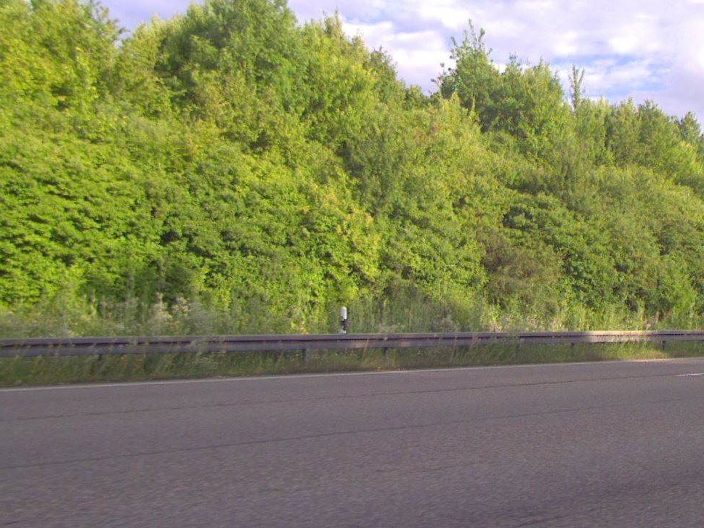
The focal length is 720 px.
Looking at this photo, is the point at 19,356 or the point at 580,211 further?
the point at 580,211

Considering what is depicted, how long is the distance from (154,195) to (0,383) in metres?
9.06

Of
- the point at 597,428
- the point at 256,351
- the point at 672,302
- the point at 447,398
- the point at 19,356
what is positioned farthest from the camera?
the point at 672,302

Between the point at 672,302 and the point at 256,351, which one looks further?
the point at 672,302

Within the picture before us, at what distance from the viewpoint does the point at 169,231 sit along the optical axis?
20288mm

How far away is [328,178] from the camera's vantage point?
24593 millimetres

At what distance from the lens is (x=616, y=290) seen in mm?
26246

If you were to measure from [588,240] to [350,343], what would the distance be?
43.8ft

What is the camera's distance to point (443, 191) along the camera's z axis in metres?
26.7

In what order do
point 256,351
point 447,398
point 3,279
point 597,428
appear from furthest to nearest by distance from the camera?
point 3,279, point 256,351, point 447,398, point 597,428

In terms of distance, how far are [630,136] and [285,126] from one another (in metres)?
27.1

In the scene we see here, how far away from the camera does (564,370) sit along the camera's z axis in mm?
13678

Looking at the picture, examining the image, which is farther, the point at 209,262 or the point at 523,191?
the point at 523,191

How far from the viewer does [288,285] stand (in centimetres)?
2046

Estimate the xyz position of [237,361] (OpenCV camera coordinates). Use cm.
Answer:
(-219, 183, 1430)

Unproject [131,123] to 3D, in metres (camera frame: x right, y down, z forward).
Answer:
(-6.43, -3.96, 22.11)

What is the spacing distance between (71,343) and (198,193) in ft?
28.0

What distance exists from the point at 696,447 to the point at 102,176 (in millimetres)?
17556

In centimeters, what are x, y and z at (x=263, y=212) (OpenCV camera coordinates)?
(-255, -146, 2148)

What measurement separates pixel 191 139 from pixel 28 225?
5117mm

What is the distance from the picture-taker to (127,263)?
1897 centimetres

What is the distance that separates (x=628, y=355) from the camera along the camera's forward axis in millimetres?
18037

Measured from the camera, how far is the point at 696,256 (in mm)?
28212
